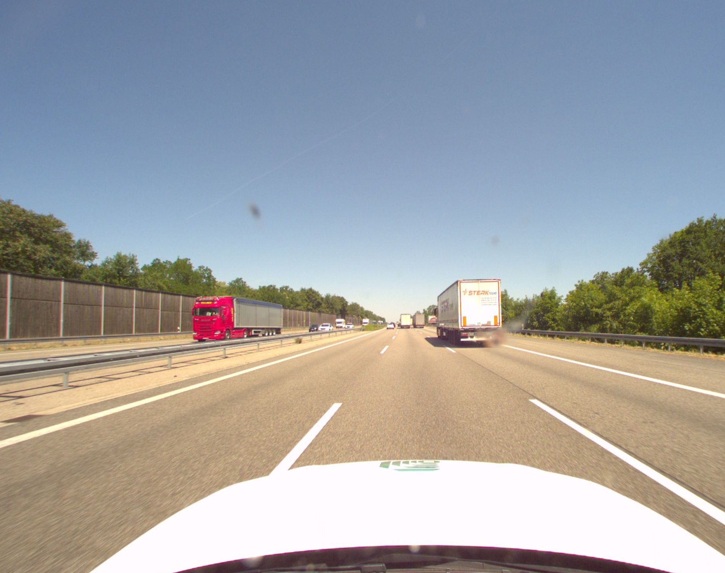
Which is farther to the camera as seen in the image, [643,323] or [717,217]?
[717,217]

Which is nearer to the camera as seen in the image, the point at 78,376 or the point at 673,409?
the point at 673,409

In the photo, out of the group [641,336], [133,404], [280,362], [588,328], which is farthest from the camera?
[588,328]

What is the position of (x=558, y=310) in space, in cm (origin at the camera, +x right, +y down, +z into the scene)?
(2346, 282, 4164)

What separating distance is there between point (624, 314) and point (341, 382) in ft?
87.4

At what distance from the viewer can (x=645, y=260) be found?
58.7 metres

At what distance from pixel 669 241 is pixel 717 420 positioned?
67.3m

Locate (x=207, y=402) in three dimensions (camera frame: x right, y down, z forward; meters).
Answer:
(-3.02, 2.29, 7.61)

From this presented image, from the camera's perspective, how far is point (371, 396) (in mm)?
7556

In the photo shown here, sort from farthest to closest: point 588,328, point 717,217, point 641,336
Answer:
point 717,217 → point 588,328 → point 641,336

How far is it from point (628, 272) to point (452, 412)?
85.8 metres

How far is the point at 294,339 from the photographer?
2948cm

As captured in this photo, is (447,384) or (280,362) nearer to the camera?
(447,384)

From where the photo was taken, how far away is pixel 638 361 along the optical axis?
12.4m

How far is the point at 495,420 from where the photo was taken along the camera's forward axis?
5.36 metres

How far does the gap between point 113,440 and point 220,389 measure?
3750 millimetres

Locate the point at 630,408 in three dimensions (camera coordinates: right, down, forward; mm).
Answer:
(4561, 2037, 5660)

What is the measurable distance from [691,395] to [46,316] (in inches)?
1578

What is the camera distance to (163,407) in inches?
282

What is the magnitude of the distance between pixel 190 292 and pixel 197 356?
49339 mm

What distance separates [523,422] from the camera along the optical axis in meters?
5.07

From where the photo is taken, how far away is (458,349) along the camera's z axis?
1995cm

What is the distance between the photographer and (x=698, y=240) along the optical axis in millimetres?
53073
